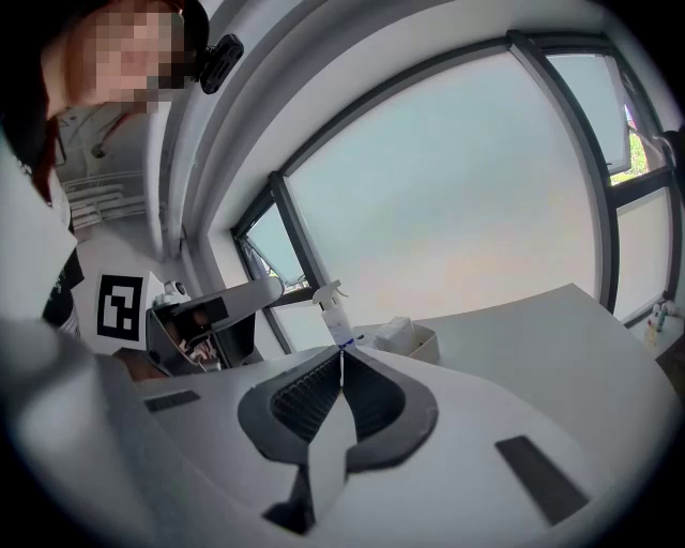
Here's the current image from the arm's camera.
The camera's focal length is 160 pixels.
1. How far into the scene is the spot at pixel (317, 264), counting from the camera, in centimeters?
Approx. 106.4 cm
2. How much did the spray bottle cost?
The photo can't show what the spray bottle cost.
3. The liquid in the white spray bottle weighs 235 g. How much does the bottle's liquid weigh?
235 g
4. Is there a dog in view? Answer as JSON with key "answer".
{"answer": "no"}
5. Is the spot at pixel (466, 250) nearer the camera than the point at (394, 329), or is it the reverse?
The point at (394, 329)
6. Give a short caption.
Fisheye gripper view of a tabletop by frosted windows
